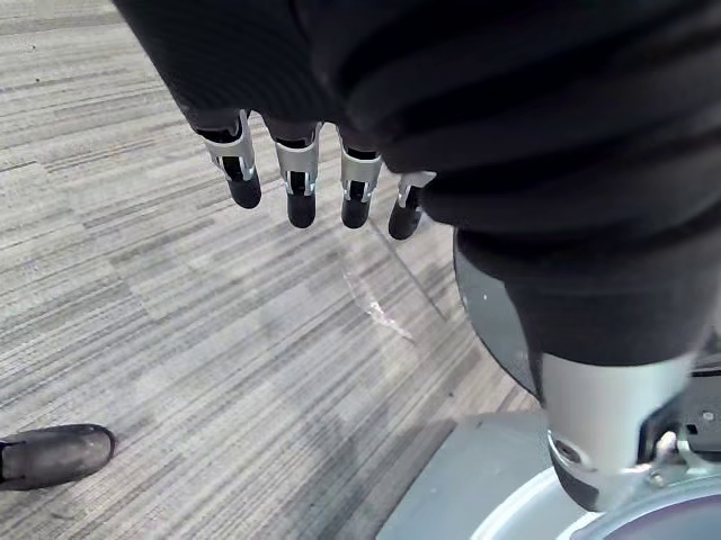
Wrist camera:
- the surface at (130,138) depth: 58.0 centimeters
- deeper object, the surface at (678,506) vs the surface at (602,462): The surface at (678,506)
- sensor-to-surface at (561,428) distance: 8.6 centimeters
- the surface at (219,81) camera range: 6.8 centimeters
- the surface at (290,79) range from camera: 6.1 centimeters
- viewer distance to the surface at (221,102): 7.6 centimeters
